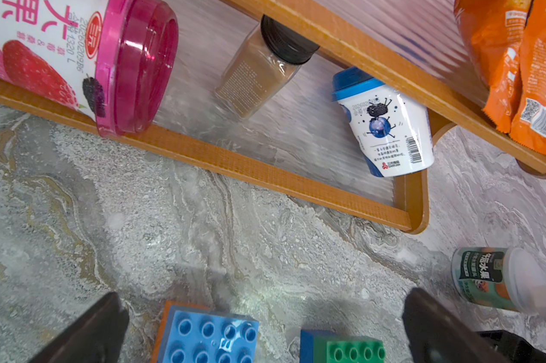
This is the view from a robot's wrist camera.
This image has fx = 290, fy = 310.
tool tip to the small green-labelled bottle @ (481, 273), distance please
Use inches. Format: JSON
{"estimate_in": 15.0}

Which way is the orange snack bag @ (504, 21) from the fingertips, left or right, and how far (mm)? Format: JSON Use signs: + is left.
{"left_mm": -153}

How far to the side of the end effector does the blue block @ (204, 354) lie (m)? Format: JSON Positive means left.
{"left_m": 0.040}

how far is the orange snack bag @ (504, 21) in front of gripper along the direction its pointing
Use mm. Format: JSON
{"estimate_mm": 135}

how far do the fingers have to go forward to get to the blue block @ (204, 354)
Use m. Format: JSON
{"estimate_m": 0.048}

